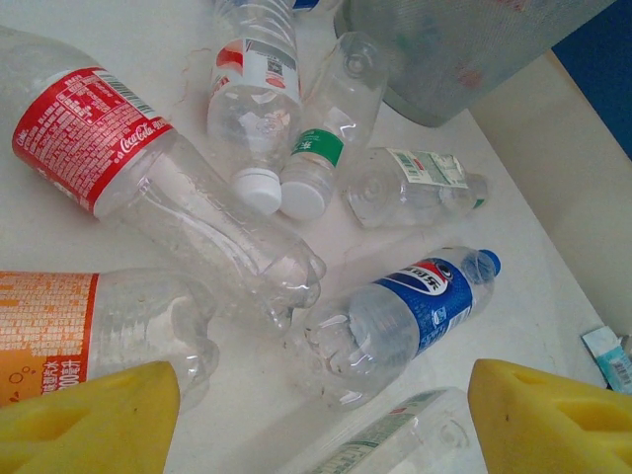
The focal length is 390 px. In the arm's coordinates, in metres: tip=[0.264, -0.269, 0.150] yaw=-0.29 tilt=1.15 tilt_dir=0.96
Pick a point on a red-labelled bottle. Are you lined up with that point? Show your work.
Red-labelled bottle: pixel (158, 183)
Where the gripper would land if it went straight down: (163, 440)
Gap right in the picture ~ -0.040 m
Gap up in the picture ~ 0.104 m
Picture right, in the arm's axes = (cos(yaw), sin(yaw)) = (cos(-0.29), sin(-0.29)) = (0.958, -0.286)
Picture up, in the arm's axes = (-sin(yaw), cos(yaw)) = (0.286, 0.958)
Move = gap right * picture right + gap up * picture up = -0.040 * (0.958, -0.286) + 0.104 * (0.286, 0.958) = (-0.009, 0.111) m
Goal = tip + move = (0.264, -0.269) + (-0.009, 0.111) = (0.255, -0.158) m
Length of the move = sqrt((-0.009)**2 + 0.111**2) = 0.111 m
Lined up (within 0.02 m)? 0.111 >= 0.02, so no
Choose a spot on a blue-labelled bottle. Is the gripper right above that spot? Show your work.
Blue-labelled bottle: pixel (395, 316)
Where the gripper would land if it went straight down: (163, 440)
Gap right in the picture ~ 0.106 m
Gap up in the picture ~ 0.068 m
Picture right, in the arm's axes = (cos(yaw), sin(yaw)) = (cos(-0.29), sin(-0.29)) = (0.958, -0.286)
Picture up, in the arm's axes = (-sin(yaw), cos(yaw)) = (0.286, 0.958)
Move = gap right * picture right + gap up * picture up = 0.106 * (0.958, -0.286) + 0.068 * (0.286, 0.958) = (0.121, 0.035) m
Goal = tip + move = (0.264, -0.269) + (0.121, 0.035) = (0.385, -0.234) m
Length of the move = sqrt(0.121**2 + 0.035**2) = 0.126 m
Lined up (within 0.02 m)? 0.126 >= 0.02, so no
